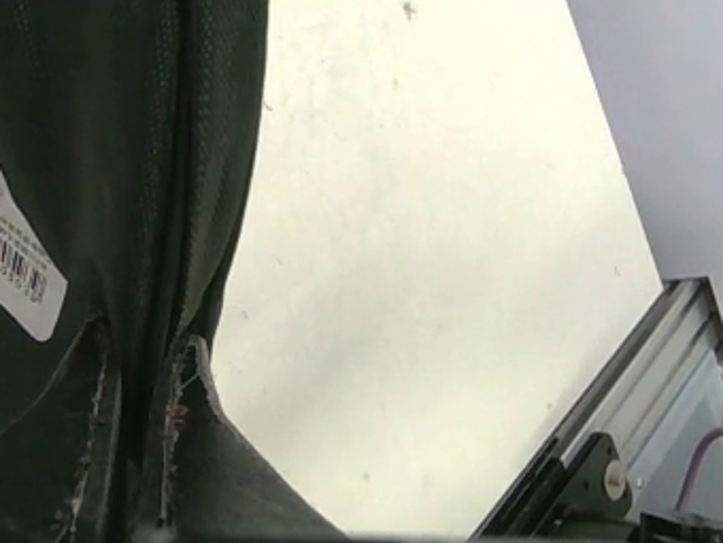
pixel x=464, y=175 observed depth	63.8 cm
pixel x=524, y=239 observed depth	68.9 cm
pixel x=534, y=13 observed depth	71.0 cm
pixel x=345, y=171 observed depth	55.3 cm
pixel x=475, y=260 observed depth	64.3 cm
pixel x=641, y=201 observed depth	86.4 cm
